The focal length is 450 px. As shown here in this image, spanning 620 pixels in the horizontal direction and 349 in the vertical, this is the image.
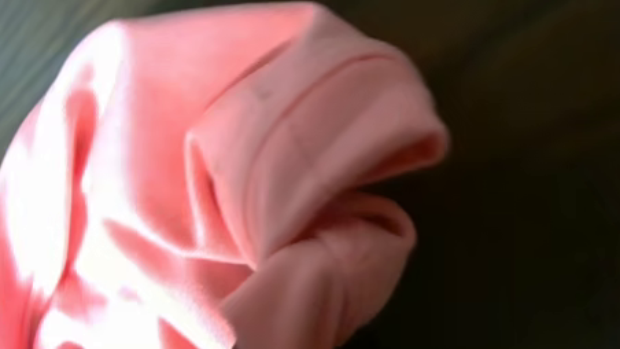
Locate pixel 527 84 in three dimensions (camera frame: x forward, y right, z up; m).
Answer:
(0.072, 0.036, 0.015)

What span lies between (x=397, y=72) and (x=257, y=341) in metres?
0.050

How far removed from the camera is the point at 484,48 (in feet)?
0.245

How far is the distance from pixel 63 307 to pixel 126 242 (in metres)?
0.051

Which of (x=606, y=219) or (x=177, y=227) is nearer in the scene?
(x=606, y=219)

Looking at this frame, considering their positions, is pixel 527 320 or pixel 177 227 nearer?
pixel 527 320

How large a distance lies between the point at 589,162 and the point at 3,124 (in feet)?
0.628

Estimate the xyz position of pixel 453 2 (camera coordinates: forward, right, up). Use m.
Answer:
(0.076, 0.025, 0.030)

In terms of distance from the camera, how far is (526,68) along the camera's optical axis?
72 mm

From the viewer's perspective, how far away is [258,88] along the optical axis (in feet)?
0.291

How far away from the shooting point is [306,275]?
75 millimetres

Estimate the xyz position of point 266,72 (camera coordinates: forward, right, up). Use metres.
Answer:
(0.089, -0.009, 0.021)

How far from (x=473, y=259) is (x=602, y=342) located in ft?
0.076

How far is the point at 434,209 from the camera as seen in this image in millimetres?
85

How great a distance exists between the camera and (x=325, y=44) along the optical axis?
0.275ft

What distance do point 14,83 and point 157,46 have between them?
0.092m

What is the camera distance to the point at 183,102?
10.2cm

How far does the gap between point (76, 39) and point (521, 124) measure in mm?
129

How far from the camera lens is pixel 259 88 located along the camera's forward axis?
8.8 cm

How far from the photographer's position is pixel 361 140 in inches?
3.01

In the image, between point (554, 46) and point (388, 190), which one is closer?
point (554, 46)
